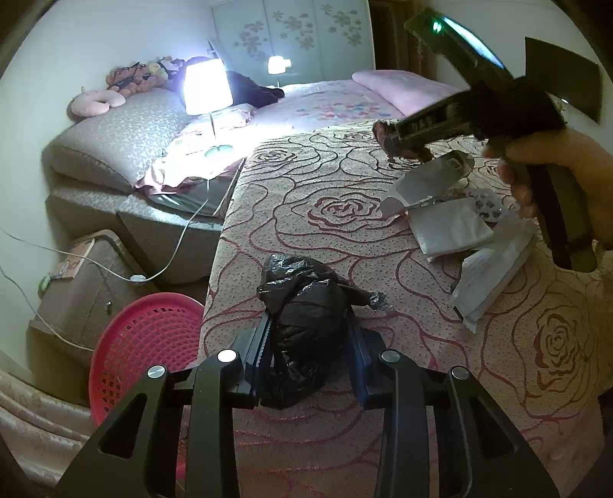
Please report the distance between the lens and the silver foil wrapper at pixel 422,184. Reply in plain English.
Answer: Somewhere near 6.5 inches.
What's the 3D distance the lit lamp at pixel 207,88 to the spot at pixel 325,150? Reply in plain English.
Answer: 22.7 inches or so.
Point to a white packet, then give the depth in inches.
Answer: 494,268, 4.6 inches
